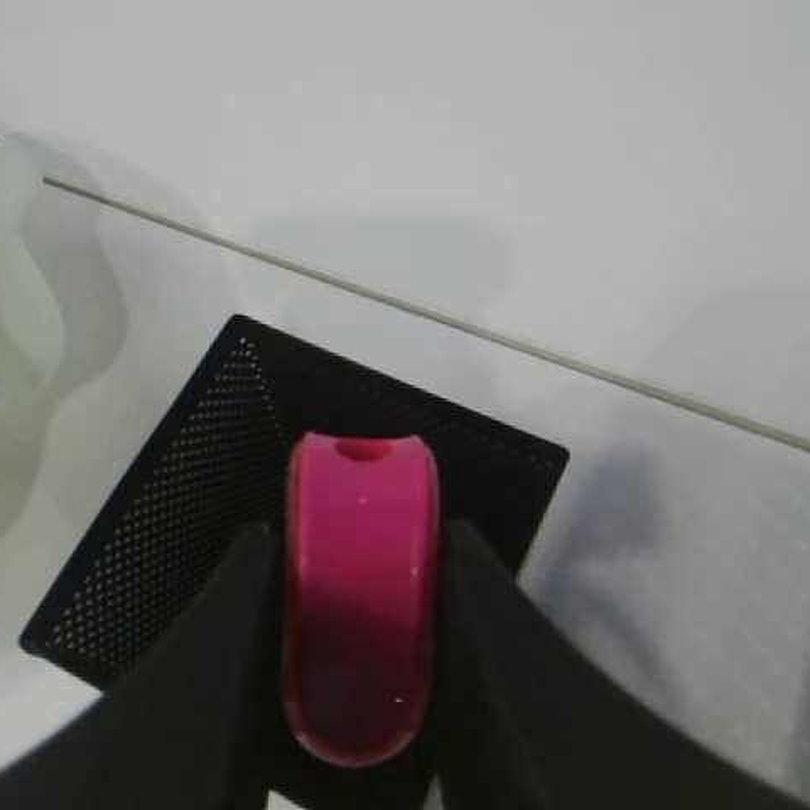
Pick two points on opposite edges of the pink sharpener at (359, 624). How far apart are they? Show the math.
Actual span ≈ 4.2 cm
Edge pixels: (355, 767), (366, 439)
Span in pixels = √((366 - 355)² + (767 - 439)²) = 328 px
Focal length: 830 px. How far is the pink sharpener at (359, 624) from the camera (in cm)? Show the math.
Depth = focal length · actual span / span in pixels = 830 · 4.2 / 328 = 10.6 cm
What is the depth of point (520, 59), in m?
0.34
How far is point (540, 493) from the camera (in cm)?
15.0
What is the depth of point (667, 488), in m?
0.25
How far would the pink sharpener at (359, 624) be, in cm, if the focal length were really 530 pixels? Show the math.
Depth = focal length · actual span / span in pixels = 530 · 4.2 / 328 = 6.8 cm
